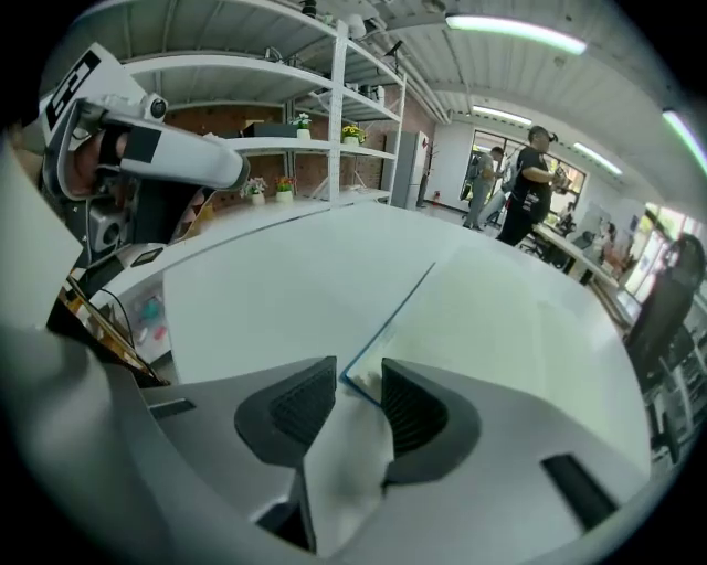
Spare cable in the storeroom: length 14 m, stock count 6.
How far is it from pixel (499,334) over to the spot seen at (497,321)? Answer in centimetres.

2 cm

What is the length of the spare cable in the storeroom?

14 m

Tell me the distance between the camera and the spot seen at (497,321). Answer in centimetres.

15 cm

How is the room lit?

It is brightly lit by long ceiling lights, with daylight also coming through the windows.

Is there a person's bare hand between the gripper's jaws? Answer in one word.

No

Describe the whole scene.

A gripper with dark pads reaches over a large white table in a bright workshop or lab. White metal shelves with small potted flowers stand to the left, near another piece of robotic equipment. In the background, people stand near desks and windows.

